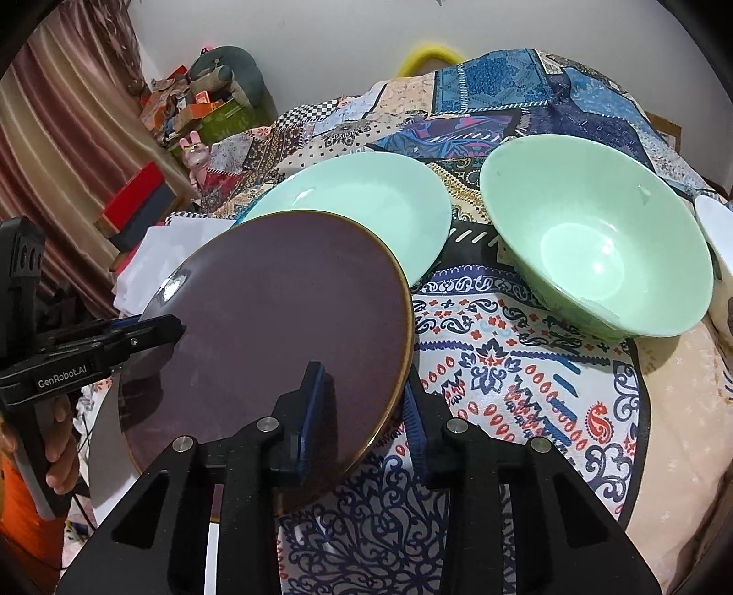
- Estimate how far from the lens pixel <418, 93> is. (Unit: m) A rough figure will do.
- 0.49 m
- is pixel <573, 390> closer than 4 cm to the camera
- No
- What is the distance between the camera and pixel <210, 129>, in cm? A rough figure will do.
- 105 cm
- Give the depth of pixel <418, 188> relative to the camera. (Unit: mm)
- 206 mm
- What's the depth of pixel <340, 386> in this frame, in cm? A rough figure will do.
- 12 cm
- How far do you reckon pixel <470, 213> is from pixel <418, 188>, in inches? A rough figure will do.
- 2 in
